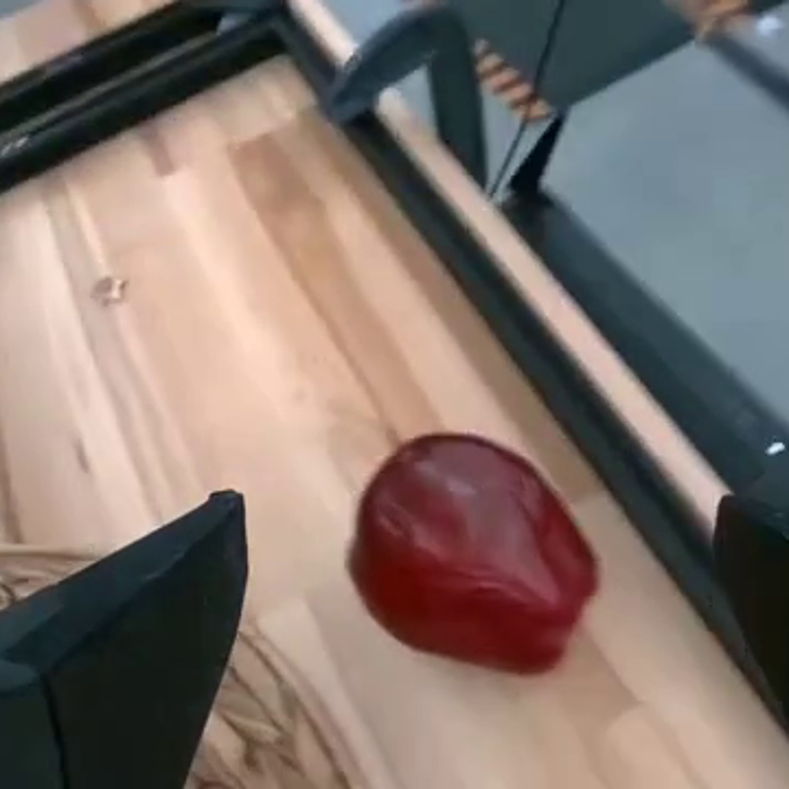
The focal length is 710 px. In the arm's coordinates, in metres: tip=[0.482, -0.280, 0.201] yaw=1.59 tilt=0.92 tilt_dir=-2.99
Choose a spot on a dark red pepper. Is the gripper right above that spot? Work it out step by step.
Dark red pepper: at (474, 551)
Where the gripper would land: (534, 704)
Gap right in the image ≈ -0.013 m
Gap up in the image ≈ 0.035 m
Image right, in the arm's axes = (cos(yaw), sin(yaw)) = (cos(1.59), sin(1.59)) = (-0.019, 1.000)
Image up, in the arm's axes = (-sin(yaw), cos(yaw)) = (-1.000, -0.019)
Move = gap right * image right + gap up * image up = -0.013 * (-0.019, 1.000) + 0.035 * (-1.000, -0.019) = (-0.035, -0.014) m
Goal = tip + move = (0.482, -0.280) + (-0.035, -0.014) = (0.447, -0.294) m
Distance to move = sqrt((-0.035)^2 + (-0.014)^2) = 0.038 m
Lined up (within 0.02 m)? 0.038 >= 0.02, so no
